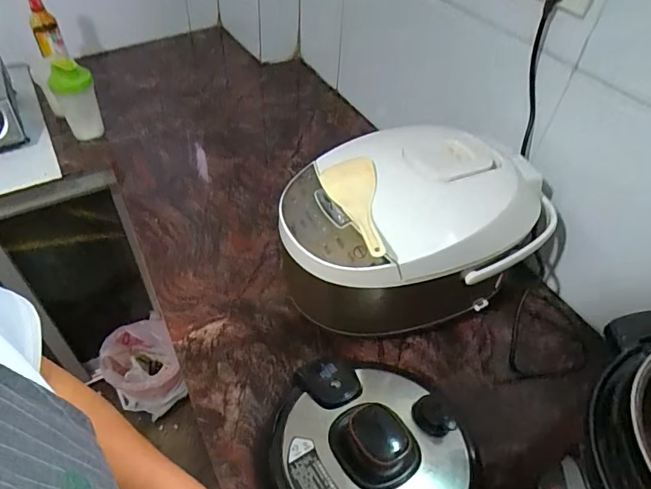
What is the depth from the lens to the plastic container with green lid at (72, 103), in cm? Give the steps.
Opposite edges: (63, 56), (84, 141)
Actual size across the line of sight ≈ 20.1 cm
Apparent size = √((84 − 63)² + (141 − 56)²) = 88 px
Focal length ≈ 460 px
Depth = focal length × actual size / apparent size = 460 × 20.1 / 88 = 105.1 cm
